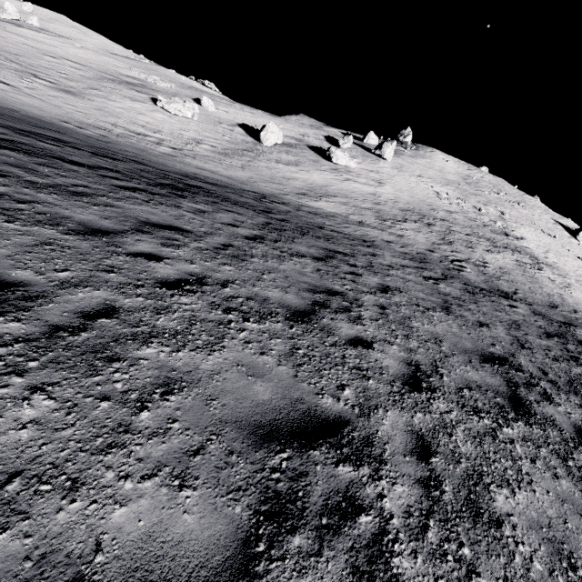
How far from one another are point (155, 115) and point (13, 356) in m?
30.2

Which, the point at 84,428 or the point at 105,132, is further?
the point at 105,132

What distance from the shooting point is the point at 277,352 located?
13.3ft

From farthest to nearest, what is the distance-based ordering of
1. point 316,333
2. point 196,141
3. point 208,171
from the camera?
point 196,141 → point 208,171 → point 316,333

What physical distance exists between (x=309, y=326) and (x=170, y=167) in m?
13.9

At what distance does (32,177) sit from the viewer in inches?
267

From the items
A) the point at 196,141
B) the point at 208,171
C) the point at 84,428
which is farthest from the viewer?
the point at 196,141

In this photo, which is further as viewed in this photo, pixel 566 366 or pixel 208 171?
pixel 208 171

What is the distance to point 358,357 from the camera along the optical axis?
4.67m

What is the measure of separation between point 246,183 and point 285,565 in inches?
768

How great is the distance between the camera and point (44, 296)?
3.42 metres

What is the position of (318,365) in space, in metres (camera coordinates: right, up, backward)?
(0.39, -1.05, -4.12)

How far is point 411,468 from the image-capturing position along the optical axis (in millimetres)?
3051

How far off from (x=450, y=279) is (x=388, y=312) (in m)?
7.69

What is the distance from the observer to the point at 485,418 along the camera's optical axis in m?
4.37

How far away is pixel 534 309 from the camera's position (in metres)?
13.1

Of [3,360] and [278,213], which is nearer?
[3,360]

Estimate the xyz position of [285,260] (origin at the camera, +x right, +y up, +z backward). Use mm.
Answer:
(-134, 819, -7820)

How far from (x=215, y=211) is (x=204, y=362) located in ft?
25.1

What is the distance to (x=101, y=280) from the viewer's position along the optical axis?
4.11m

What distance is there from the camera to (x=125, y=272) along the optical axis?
4516mm

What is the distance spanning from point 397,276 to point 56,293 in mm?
9585

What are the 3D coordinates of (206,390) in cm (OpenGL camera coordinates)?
(-88, -104, -304)
